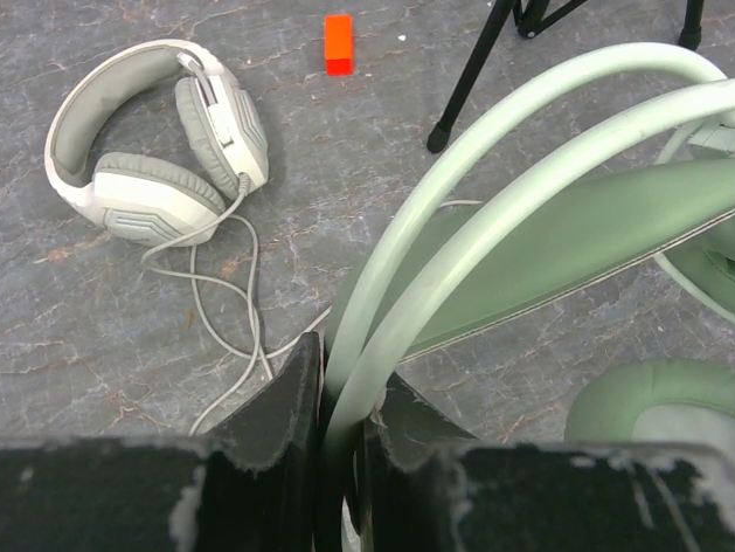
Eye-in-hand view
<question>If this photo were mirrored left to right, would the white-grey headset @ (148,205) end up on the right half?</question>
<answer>yes</answer>
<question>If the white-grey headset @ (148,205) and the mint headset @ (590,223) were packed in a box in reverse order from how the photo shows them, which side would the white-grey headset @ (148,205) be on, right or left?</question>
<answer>right</answer>
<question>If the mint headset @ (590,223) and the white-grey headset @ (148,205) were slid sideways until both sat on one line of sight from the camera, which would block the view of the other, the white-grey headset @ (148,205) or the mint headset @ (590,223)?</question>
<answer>the mint headset</answer>
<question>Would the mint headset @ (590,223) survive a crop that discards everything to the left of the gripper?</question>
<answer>yes</answer>
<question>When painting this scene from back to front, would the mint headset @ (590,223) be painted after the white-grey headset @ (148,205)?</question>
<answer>yes</answer>
